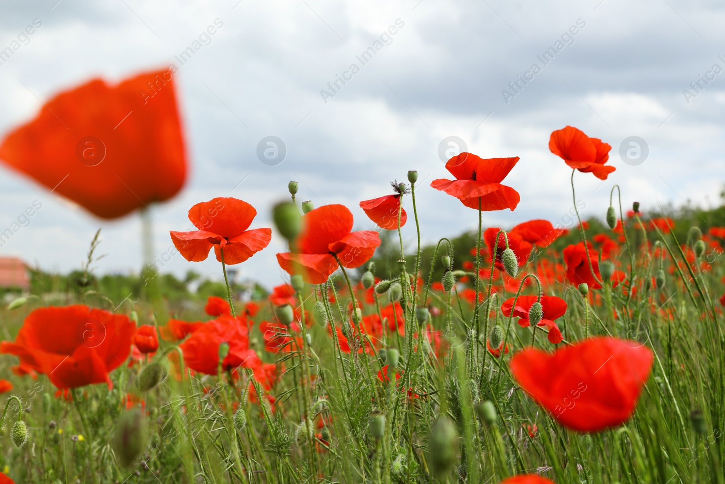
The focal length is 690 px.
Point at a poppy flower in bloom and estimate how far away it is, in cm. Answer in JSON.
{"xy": [586, 381], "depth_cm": 34.6}
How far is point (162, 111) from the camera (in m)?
0.333
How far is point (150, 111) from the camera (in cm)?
33.5
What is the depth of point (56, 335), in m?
0.465
